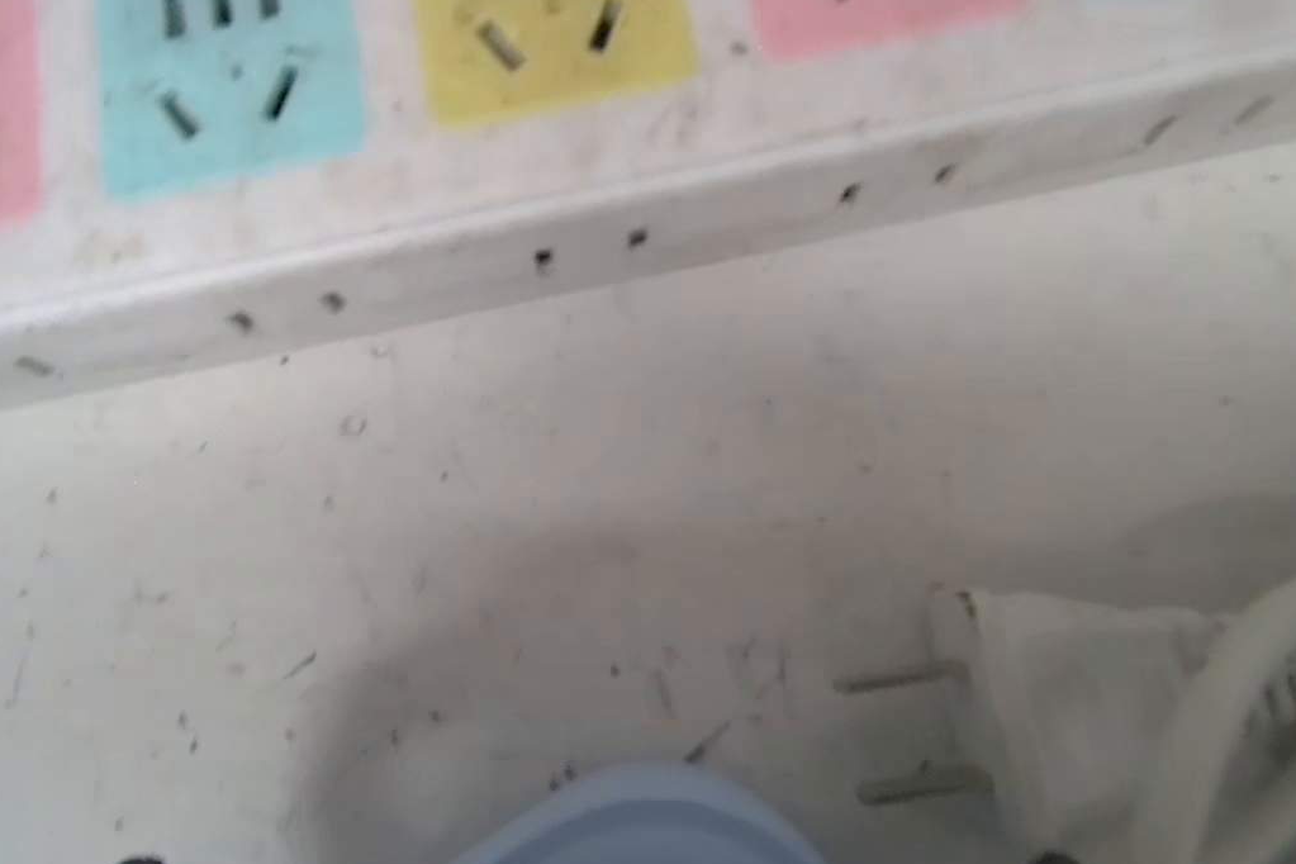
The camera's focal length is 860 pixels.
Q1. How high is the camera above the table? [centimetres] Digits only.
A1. 12.6

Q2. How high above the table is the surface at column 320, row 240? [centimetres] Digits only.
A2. 2.9

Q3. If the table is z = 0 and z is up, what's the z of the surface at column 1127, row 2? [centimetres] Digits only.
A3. 2.9

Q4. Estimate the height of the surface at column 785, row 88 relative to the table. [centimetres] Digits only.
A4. 2.9

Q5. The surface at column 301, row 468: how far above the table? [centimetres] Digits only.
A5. 0.0

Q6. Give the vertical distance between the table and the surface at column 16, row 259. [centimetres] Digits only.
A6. 3.0

